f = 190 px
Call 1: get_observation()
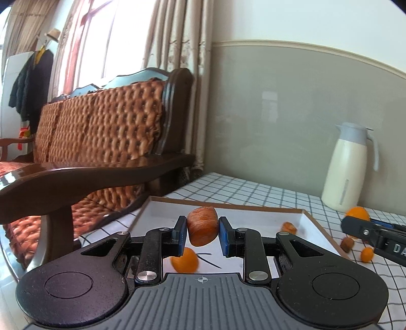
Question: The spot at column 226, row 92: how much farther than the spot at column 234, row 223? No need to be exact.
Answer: ~13 in

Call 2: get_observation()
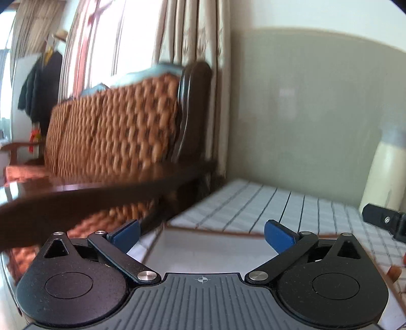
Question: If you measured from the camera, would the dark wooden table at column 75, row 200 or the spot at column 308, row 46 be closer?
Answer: The dark wooden table at column 75, row 200

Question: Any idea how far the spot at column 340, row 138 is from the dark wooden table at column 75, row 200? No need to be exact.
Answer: ~26 in

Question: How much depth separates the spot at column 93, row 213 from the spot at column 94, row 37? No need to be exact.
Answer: ~37 in

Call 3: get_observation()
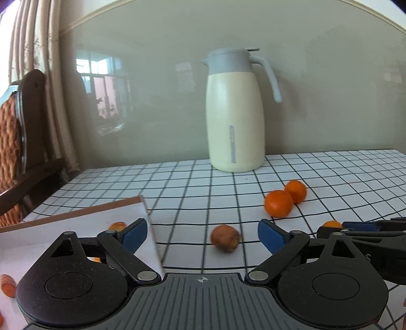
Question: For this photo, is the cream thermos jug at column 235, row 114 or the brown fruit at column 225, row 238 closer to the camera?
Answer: The brown fruit

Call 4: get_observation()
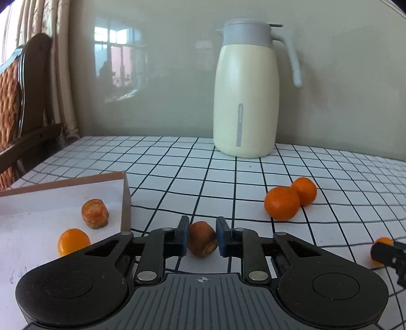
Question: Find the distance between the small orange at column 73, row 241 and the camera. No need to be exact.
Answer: ~5 in

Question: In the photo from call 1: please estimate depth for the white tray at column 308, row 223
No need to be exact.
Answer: ~13 in

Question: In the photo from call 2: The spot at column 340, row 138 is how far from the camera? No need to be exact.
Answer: ~18 in

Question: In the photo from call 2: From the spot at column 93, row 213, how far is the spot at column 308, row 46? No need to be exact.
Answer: ~29 in

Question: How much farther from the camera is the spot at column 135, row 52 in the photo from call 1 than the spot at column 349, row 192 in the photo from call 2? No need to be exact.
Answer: 19 in

